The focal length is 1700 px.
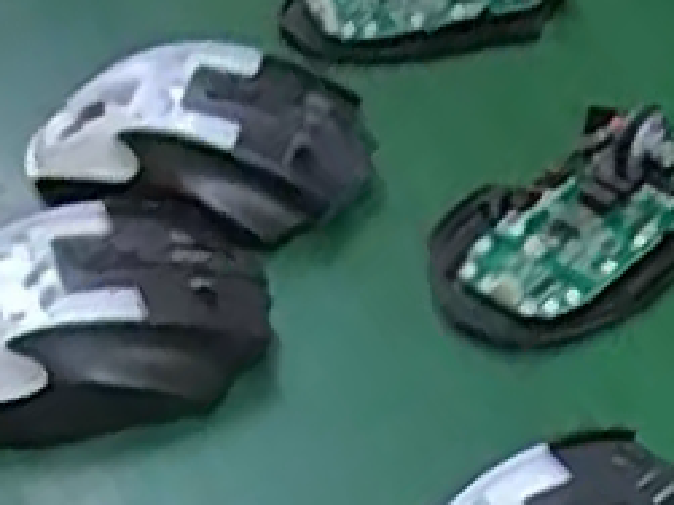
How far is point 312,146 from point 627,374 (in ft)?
0.480

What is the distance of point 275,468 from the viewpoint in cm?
50.1

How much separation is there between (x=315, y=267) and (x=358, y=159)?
0.175 feet

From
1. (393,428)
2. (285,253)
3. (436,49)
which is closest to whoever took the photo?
(393,428)

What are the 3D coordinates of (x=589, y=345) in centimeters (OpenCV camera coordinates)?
(7.9, 2.9, 52.8)

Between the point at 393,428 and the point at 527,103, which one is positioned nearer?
the point at 393,428

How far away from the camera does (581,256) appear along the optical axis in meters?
0.555

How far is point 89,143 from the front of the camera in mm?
588

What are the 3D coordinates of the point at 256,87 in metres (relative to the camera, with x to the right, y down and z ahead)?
(-0.028, -0.057, 0.594)

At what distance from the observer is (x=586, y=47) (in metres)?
0.644

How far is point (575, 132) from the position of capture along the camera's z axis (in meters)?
0.602

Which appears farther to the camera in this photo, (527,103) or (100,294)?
(527,103)

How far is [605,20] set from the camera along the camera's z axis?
2.160ft

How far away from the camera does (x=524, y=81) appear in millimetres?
625

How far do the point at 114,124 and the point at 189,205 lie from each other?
4.5 cm

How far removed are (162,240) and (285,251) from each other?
49 mm

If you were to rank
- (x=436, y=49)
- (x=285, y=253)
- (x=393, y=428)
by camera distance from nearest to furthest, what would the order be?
(x=393, y=428), (x=285, y=253), (x=436, y=49)

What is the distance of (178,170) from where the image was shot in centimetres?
57.6

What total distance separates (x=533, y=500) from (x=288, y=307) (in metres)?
0.134

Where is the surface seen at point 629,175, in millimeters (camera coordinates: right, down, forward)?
(100, -26, 573)

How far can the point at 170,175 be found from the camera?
573 mm

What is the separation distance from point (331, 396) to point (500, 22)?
0.205m

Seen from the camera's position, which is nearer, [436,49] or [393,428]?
[393,428]
